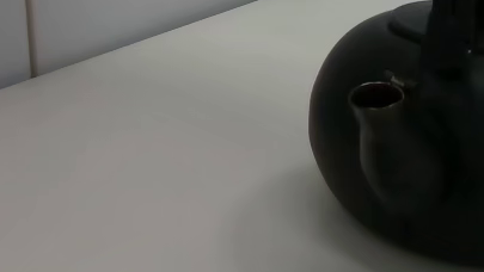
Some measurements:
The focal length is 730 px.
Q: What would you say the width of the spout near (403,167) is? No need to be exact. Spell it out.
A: twenty-two millimetres
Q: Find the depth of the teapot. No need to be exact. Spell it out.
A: two hundred fifty-one millimetres
